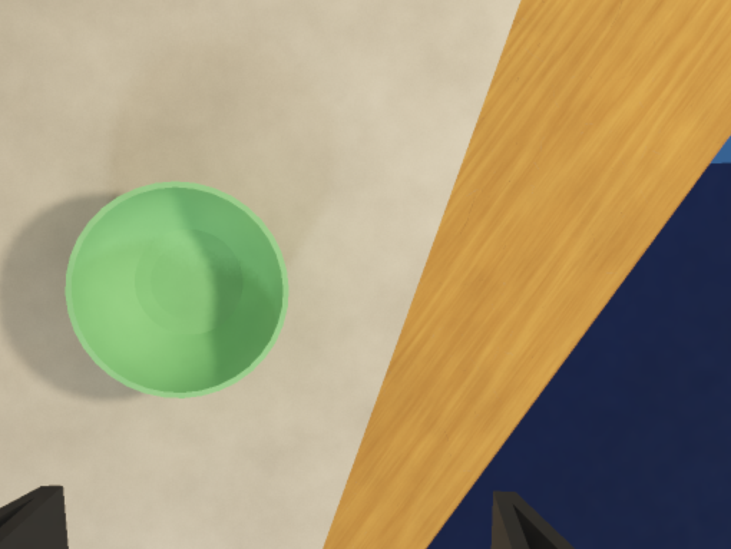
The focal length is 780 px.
(1) Distance of the bowl near x=177, y=290 from the lens?
Solution: 0.450 meters or so.
(2) Find the distance between pixel x=255, y=442 and the bowl near x=177, y=290.
Solution: I get 0.103 meters.
(3) How much distance separates the camera from pixel x=98, y=419?
Solution: It's roughly 0.457 meters from the lens.
(4) Looking at this photo, what's the depth of pixel x=255, y=442?
Solution: 0.468 meters from the camera.
(5) Where along the depth axis is pixel x=151, y=191, counting from the camera?
Solution: I'd estimate 0.403 meters.
(6) Pixel x=655, y=195: more than 0.36 meters from the lens or not?
Solution: Yes.
